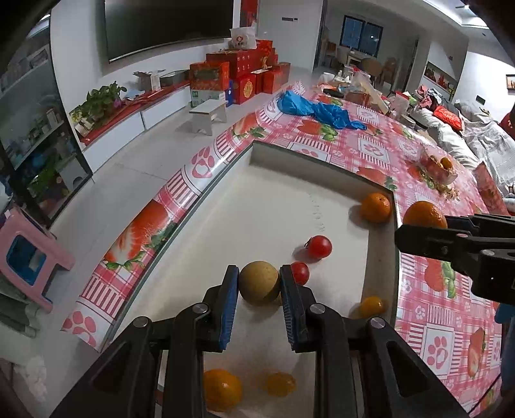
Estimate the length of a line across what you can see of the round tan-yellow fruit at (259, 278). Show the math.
Real size ≈ 2.7 cm
Endpoints: (259, 260), (259, 306)
Apparent size = 306 - 260 = 46 px
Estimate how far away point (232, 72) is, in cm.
150.9
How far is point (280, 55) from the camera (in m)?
3.161
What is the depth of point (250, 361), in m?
0.133
